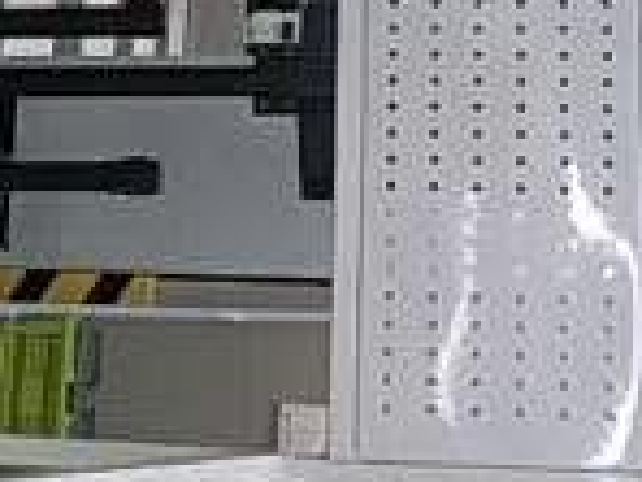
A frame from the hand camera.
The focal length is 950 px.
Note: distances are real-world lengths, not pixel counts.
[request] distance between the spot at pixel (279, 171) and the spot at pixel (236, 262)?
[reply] About 24 cm apart.
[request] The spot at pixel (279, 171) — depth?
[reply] Estimated at 228 cm.
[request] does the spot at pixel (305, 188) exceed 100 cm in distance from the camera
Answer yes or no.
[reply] yes
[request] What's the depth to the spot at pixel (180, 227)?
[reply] Its depth is about 228 cm.
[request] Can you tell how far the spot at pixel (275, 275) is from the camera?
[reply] I'd estimate 226 cm.
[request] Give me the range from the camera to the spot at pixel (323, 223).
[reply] Estimated at 227 cm.
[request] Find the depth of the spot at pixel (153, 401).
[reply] The spot at pixel (153, 401) sits about 221 cm away.
